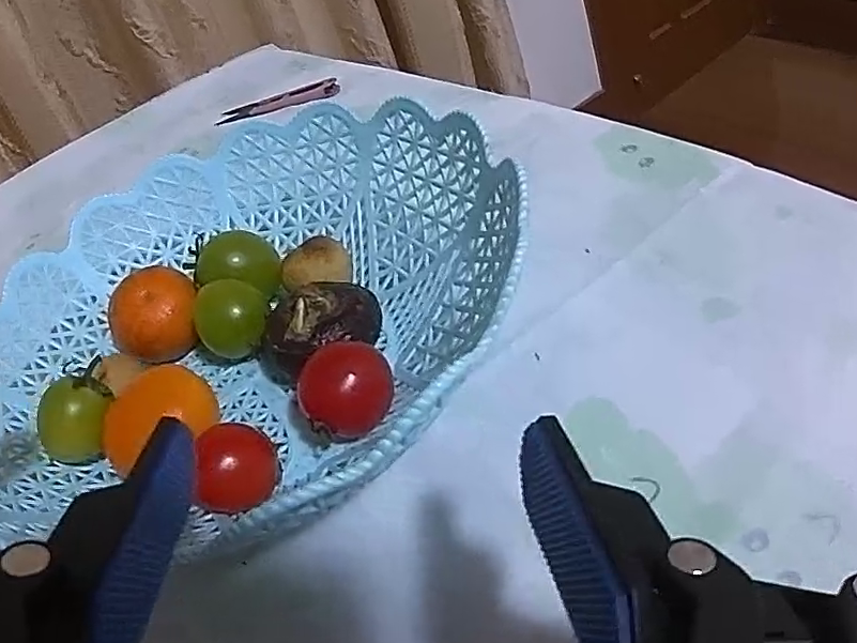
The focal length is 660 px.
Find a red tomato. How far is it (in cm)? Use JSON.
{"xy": [345, 386], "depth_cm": 18.6}
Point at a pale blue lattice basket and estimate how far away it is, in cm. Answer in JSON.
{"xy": [410, 188], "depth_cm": 25.3}
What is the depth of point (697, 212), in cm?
22.7
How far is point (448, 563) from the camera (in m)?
0.155
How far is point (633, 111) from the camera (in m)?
1.713
